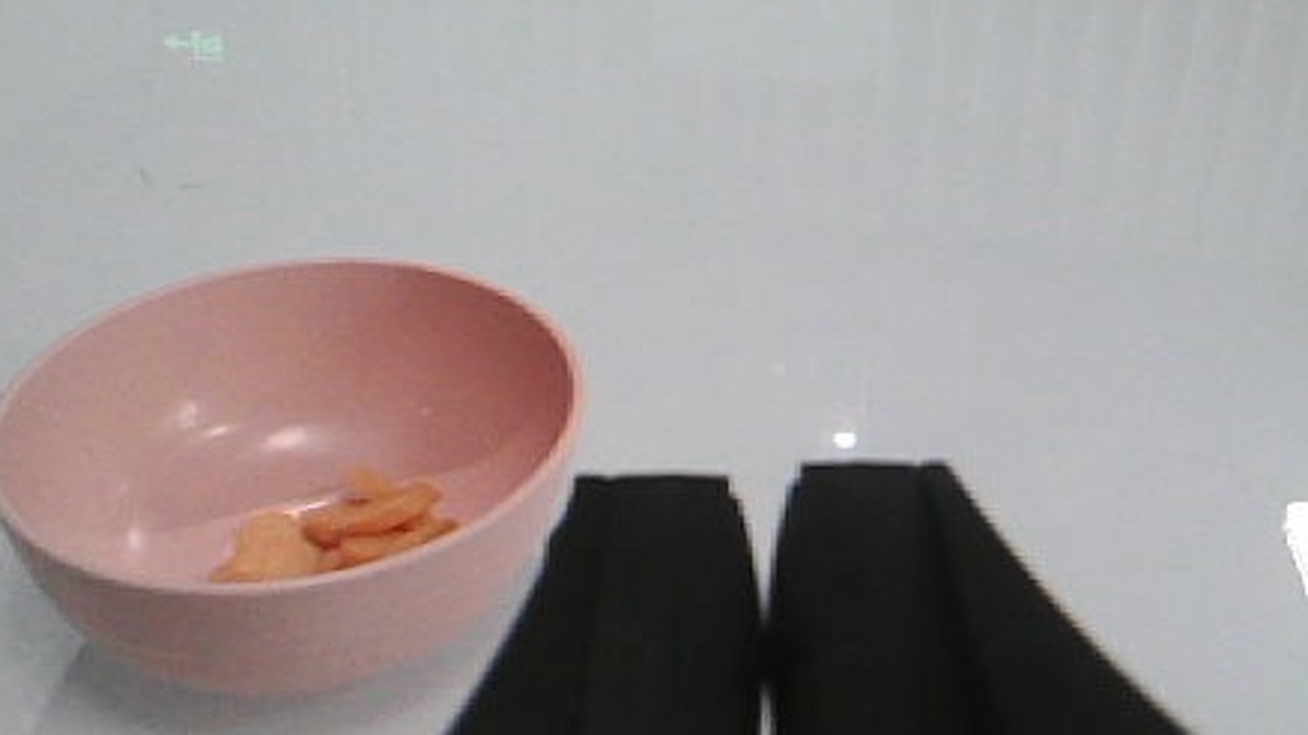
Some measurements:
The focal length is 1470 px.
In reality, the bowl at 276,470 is 13cm wide.
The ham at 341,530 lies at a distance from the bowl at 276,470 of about 3cm.
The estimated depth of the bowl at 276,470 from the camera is 38cm.
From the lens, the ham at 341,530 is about 36cm away.
